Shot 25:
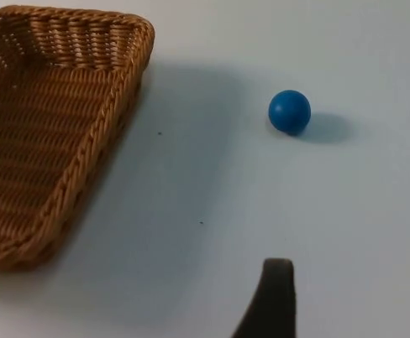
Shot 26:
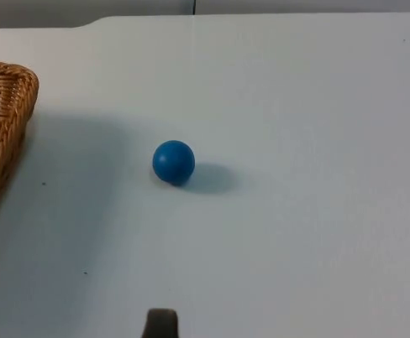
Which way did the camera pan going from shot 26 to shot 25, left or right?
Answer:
left
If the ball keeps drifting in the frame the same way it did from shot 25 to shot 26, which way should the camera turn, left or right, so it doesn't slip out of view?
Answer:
left
